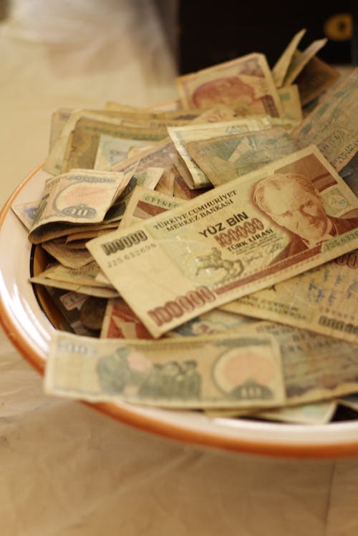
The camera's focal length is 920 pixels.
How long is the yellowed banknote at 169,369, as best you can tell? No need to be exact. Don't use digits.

Thirteen centimetres.

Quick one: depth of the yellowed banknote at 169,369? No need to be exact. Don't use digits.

Fifty-two centimetres.

